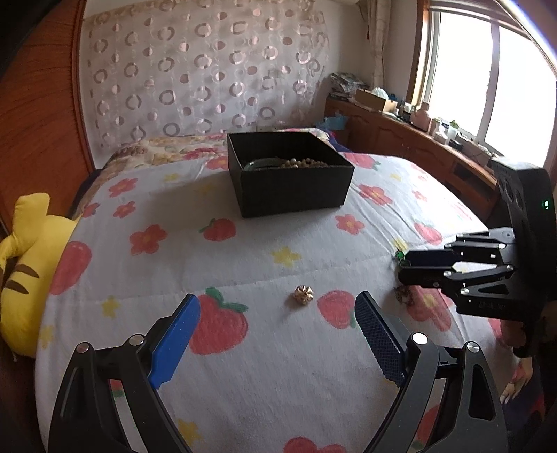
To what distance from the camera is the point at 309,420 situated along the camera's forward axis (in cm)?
9.4

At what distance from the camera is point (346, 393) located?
108 millimetres

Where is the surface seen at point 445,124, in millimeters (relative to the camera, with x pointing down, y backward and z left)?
(-886, -1123, -1322)

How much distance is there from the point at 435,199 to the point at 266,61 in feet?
6.410

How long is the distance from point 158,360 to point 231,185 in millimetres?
244

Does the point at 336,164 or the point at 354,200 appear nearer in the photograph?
the point at 336,164

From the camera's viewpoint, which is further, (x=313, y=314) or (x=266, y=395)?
(x=313, y=314)

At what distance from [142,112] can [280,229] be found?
6.613ft

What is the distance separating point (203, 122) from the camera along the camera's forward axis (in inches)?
67.02

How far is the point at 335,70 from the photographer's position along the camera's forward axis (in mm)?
1687

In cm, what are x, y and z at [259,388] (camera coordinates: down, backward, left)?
(9.4, -11.0, 1.2)

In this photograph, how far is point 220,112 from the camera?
1.696 meters

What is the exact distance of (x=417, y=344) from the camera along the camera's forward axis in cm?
6.1

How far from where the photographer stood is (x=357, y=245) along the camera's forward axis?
0.694 feet

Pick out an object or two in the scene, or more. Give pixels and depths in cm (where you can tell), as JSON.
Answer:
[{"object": "yellow plush toy", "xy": [24, 265]}, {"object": "wooden headboard", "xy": [38, 115]}, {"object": "bed", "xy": [243, 366], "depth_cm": 12.0}, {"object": "cluttered window ledge", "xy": [435, 129]}]

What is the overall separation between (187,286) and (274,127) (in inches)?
84.12

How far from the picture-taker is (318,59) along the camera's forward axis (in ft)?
5.076

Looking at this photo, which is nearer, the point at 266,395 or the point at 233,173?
the point at 266,395
